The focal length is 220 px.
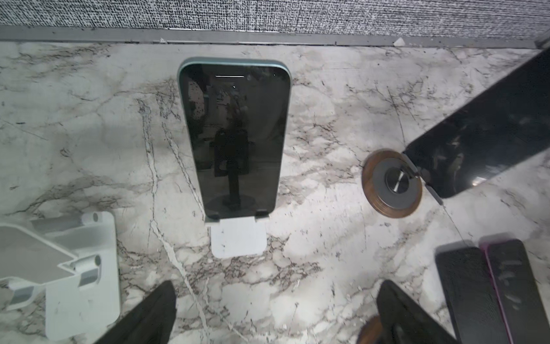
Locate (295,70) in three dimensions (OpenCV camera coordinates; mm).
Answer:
(32, -147, 335)

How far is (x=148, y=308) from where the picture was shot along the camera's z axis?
0.078 meters

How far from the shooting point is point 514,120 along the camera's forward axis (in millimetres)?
202

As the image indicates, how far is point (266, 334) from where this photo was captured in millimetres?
250

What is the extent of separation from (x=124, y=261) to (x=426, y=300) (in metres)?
0.373

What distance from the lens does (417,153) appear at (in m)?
0.242

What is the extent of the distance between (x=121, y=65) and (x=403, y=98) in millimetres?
424

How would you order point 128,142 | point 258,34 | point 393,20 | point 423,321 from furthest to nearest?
1. point 393,20
2. point 258,34
3. point 128,142
4. point 423,321

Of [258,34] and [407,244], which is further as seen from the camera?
[258,34]

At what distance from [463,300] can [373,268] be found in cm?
12.7

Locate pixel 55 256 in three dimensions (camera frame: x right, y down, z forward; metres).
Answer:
(-0.170, 0.061, 0.169)

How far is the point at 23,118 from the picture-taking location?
0.255 metres

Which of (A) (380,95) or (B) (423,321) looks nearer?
(B) (423,321)

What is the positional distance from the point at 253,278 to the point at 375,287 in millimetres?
156

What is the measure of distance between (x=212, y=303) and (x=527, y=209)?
49.3 cm

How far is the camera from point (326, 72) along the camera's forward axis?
345mm

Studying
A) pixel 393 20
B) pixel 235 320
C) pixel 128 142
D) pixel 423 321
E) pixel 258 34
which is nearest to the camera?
pixel 423 321

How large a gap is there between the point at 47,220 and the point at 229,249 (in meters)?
0.185

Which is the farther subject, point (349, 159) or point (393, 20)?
point (393, 20)

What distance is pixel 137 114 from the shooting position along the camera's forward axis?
0.279m

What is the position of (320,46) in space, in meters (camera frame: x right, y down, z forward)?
(0.075, -0.194, 0.357)

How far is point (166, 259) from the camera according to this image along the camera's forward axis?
0.249 m

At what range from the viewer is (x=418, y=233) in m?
0.310
